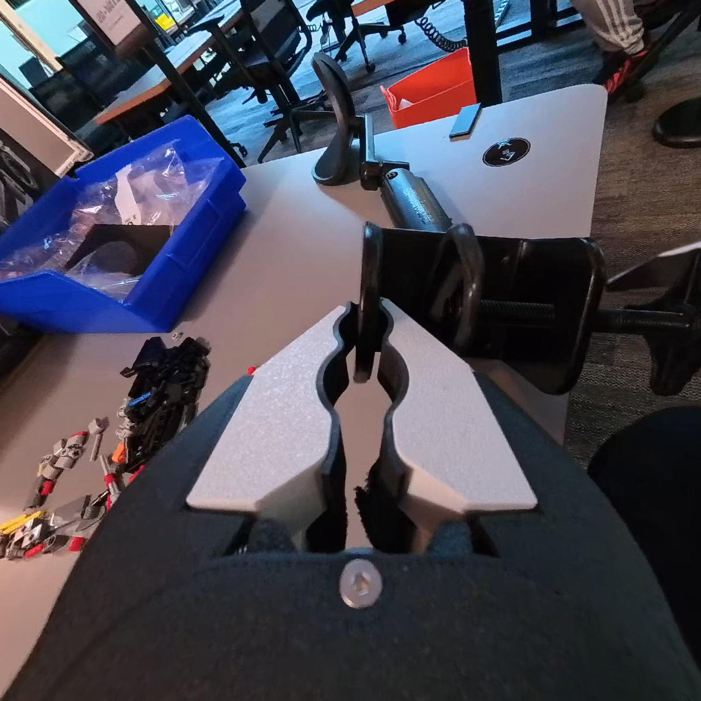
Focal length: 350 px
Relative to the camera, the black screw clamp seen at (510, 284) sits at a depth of 148 mm.
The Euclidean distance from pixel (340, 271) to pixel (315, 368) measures 199 mm.
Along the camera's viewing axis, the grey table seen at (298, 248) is 328 mm out.
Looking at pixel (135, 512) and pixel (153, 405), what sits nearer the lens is pixel (135, 512).
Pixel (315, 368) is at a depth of 97 mm.
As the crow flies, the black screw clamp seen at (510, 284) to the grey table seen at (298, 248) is 225 mm.
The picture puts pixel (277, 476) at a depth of 69 mm.
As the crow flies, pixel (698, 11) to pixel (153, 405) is 1987 mm.
